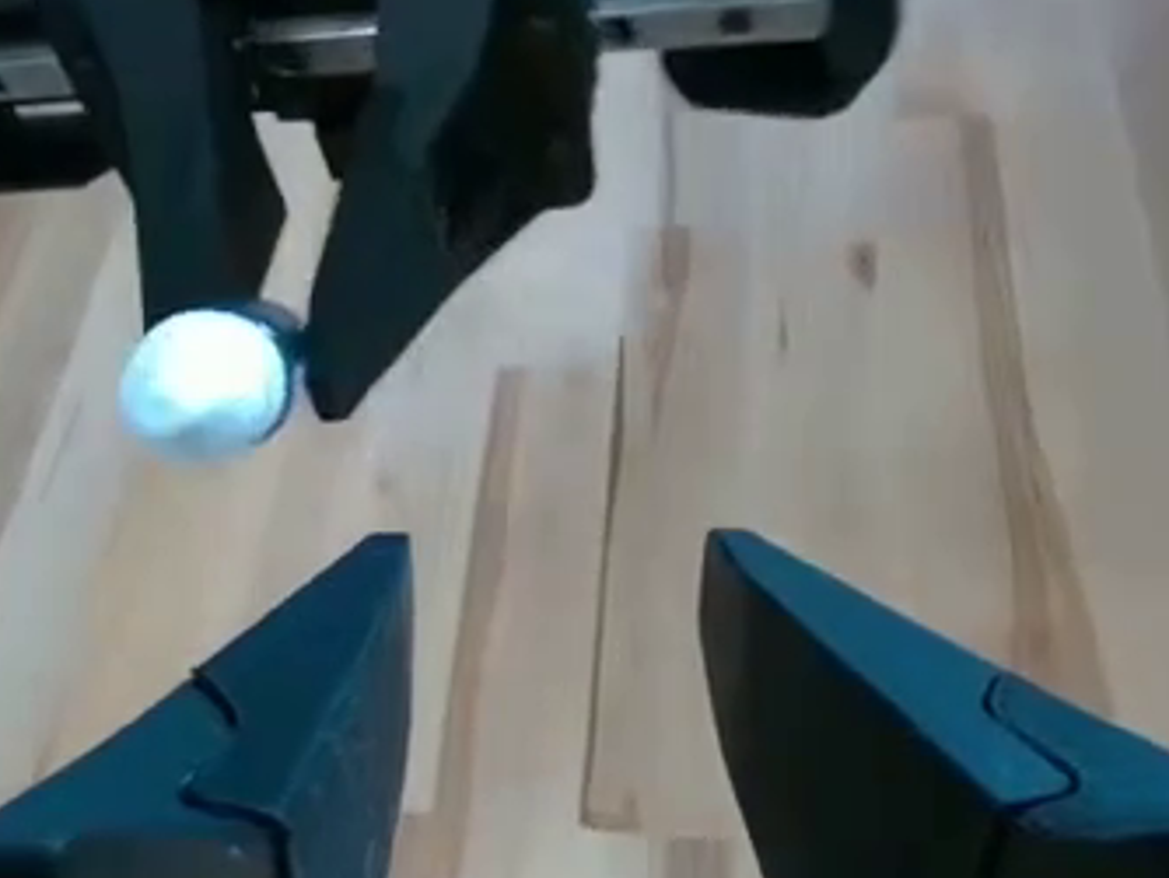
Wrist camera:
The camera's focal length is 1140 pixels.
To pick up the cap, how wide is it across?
roughly 1.9 cm
